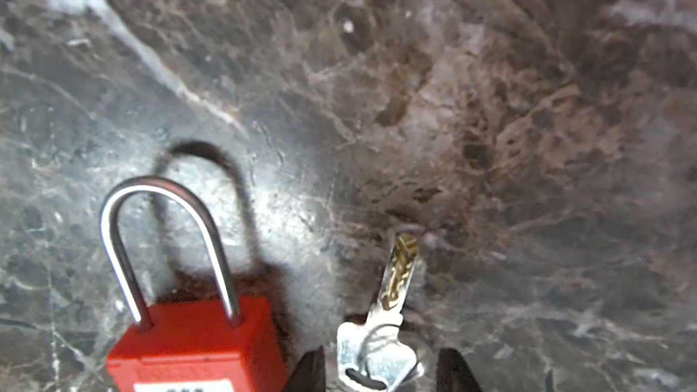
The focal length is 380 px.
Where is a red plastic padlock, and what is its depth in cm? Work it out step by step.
Location: (195, 382)
Edge pixels: (107, 361), (242, 297)
Span in the image = √((242 - 107)² + (361 - 297)²) = 149 px
Physical span ≈ 3.8 cm
Distance = focal length × physical span / span in the image = 380 × 3.8 / 149 = 9.7 cm
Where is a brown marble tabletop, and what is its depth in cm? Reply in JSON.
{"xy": [540, 44], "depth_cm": 8.5}
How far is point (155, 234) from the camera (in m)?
0.11
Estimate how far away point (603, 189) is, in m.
0.10
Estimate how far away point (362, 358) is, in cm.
11.7
